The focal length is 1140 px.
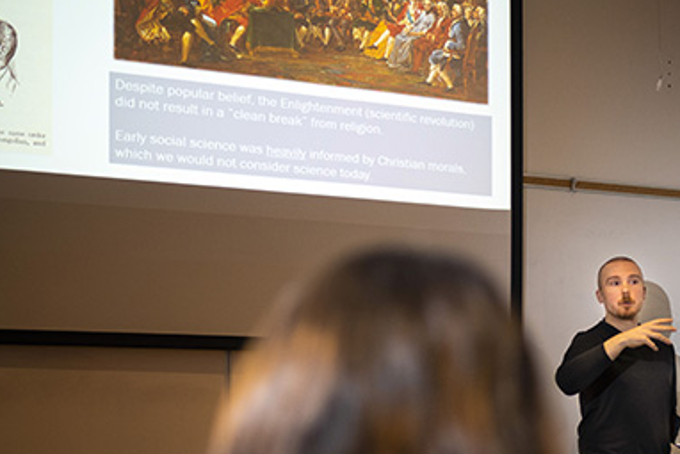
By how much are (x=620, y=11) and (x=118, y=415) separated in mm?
2803

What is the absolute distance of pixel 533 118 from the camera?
4.75m

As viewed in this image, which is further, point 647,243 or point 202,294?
point 647,243

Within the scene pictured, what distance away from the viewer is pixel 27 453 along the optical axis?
146 inches

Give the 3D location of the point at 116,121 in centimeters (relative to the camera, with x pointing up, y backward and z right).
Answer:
(35, -379, -74)

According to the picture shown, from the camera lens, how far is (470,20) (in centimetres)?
448

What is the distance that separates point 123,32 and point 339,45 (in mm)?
824

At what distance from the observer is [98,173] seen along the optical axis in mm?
3759

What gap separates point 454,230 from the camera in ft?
14.1

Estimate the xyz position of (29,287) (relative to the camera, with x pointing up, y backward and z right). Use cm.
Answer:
(-19, -369, -99)

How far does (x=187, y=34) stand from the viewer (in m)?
3.97

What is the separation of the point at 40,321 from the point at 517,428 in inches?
130

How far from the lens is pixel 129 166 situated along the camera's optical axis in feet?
12.5

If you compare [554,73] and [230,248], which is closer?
[230,248]

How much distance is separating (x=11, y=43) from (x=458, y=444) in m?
3.39

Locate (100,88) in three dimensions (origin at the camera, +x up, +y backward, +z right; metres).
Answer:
(0.46, -3.78, -0.79)

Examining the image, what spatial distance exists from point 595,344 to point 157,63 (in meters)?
1.89

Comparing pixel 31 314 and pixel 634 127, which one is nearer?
pixel 31 314

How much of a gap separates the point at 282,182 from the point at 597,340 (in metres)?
1.32

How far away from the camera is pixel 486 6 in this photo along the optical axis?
451 cm

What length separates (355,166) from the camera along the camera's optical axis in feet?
13.6
